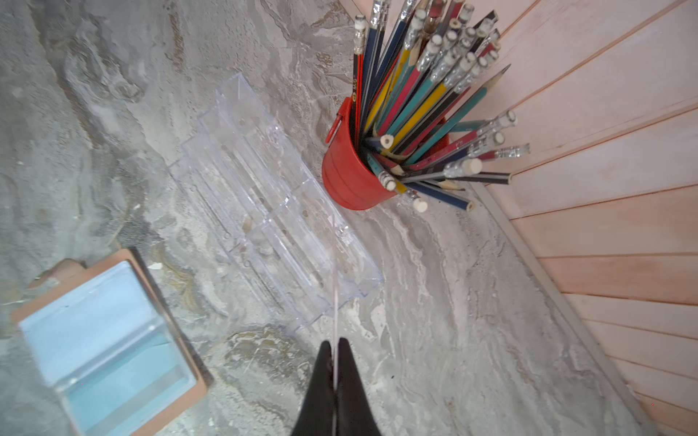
What's the distance to the spot at (335, 268) from the camera position in millimeters?
roughly 292 millimetres
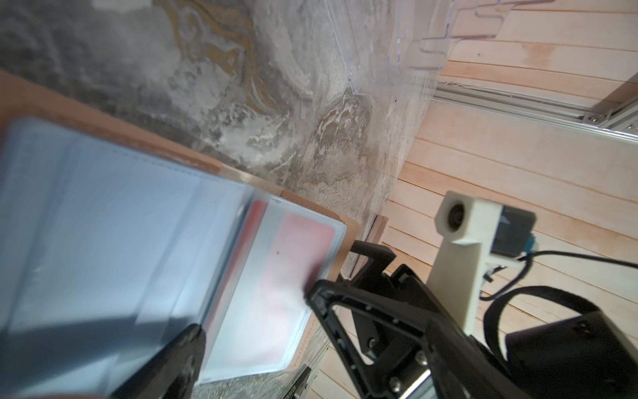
What's the distance to the spot at (554, 262) from the camera position in millimeters?
roughly 542 millimetres
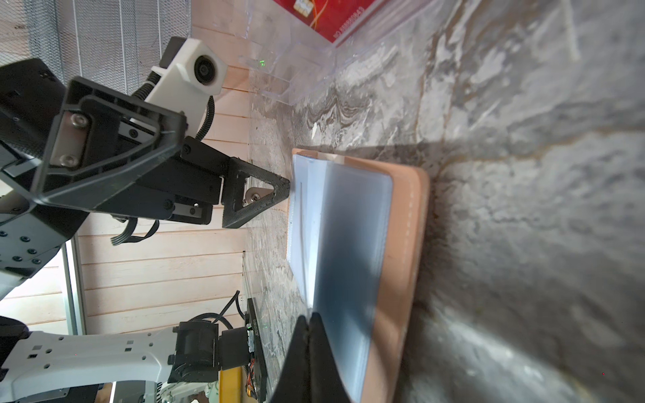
What's the distance to the spot at (232, 333) from the camera position in millimeters?
roughly 435 millimetres
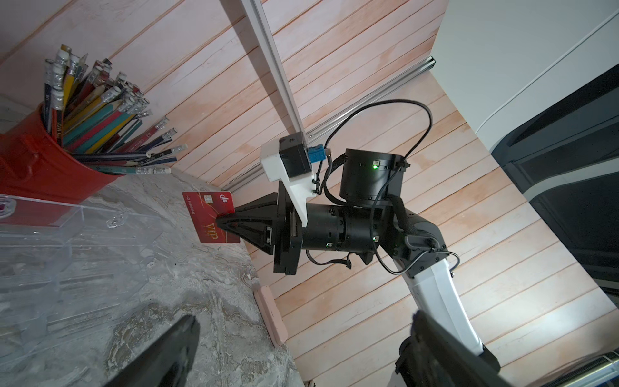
What's the distance to the spot at (249, 64) from the camera position in millimeters?
roughly 501 millimetres
